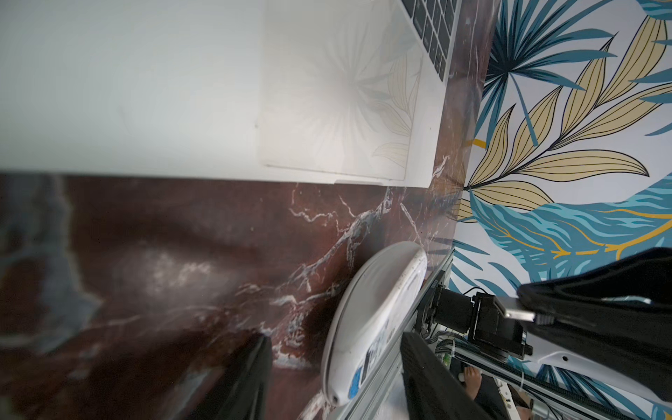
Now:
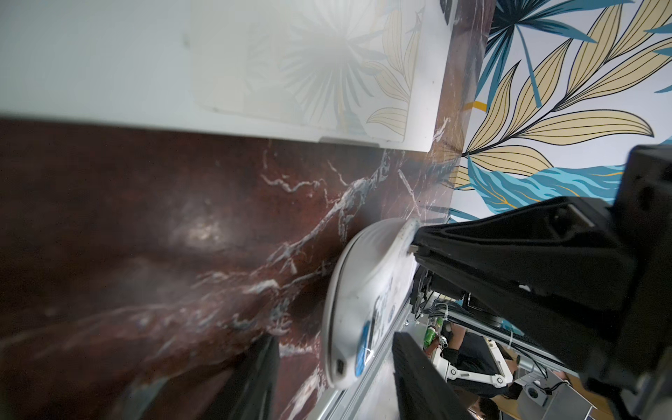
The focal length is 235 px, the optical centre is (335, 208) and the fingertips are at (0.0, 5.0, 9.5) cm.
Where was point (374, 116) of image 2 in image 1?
[379, 150]
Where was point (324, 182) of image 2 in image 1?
[336, 214]
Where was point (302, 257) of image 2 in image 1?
[316, 277]
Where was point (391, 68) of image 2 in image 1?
[395, 107]
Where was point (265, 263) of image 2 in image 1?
[287, 280]
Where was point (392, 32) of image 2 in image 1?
[397, 76]
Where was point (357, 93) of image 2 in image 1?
[363, 128]
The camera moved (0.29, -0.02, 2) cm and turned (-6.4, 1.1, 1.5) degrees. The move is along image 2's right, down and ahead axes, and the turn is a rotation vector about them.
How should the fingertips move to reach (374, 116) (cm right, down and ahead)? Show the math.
In image 1: (379, 150)
Lens distortion: small, but non-square pixels can throw off triangulation
Estimated depth ≈ 11.7 cm
Right of the camera ≈ 1.9 cm
Down from the camera ≈ -4.3 cm
From the fingertips = (right, down, depth) − fingertips = (1.9, -4.3, 11.7) − (0.0, 5.0, 9.5) = (1.9, -9.3, 2.2) cm
Would closing now pinch that exact spot? no
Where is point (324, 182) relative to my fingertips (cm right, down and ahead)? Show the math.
In image 1: (336, 214)
Lens distortion: small
Corrected for the turn = (336, 214) rotated by (6.4, -1.1, -1.5) degrees = (331, 188)
Shift in x = 331 − 324 = 7 px, too small to triangulate
Estimated depth ≈ 10.6 cm
Right of the camera = (x − centre x) × depth ÷ focal length = (324 − 335) × 10.6 ÷ 235 = -0.5 cm
Down from the camera = (y − centre y) × depth ÷ focal length = (182 − 208) × 10.6 ÷ 235 = -1.2 cm
From the fingertips = (right, down, depth) − fingertips = (-0.5, -1.2, 10.6) − (0.0, 5.0, 9.5) = (-0.5, -6.2, 1.1) cm
Would closing now pinch that exact spot? no
